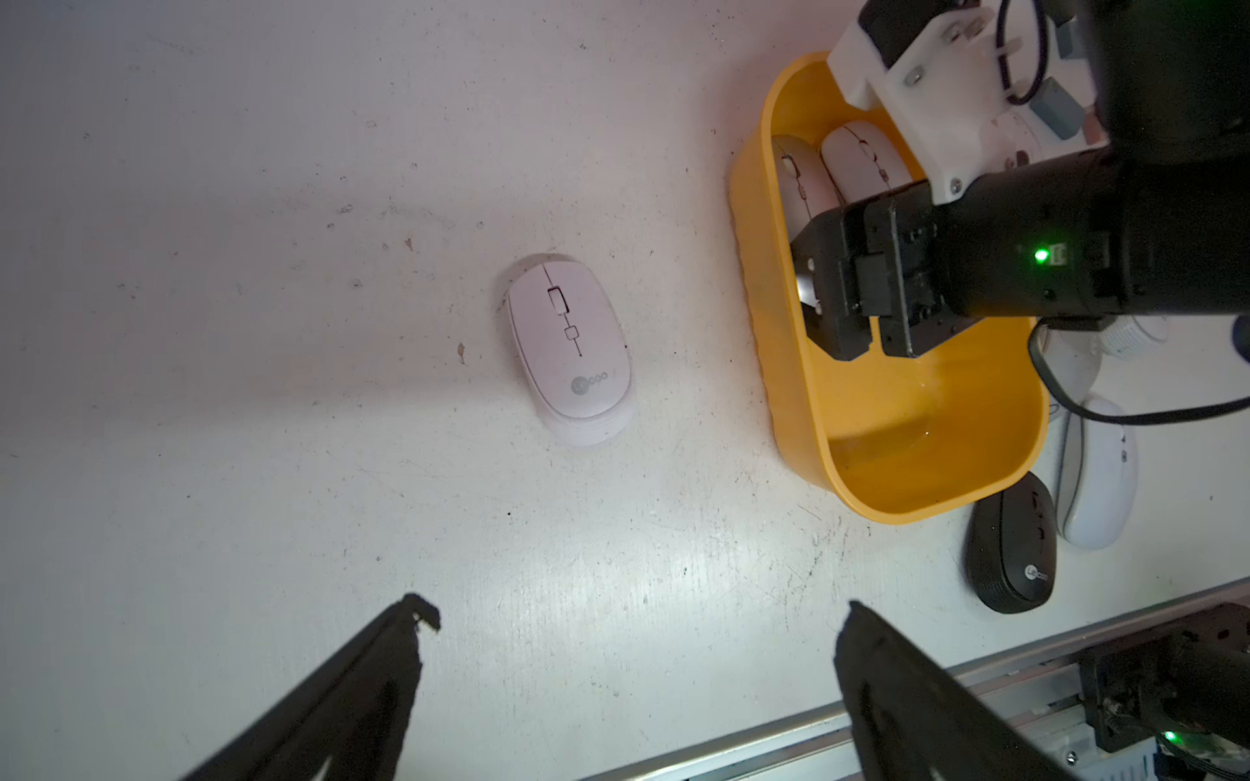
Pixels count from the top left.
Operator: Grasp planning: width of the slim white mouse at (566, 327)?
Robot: 5.6 cm
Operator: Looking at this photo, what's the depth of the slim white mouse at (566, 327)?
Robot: 23.6 cm
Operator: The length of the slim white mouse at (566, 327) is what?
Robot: 9.9 cm
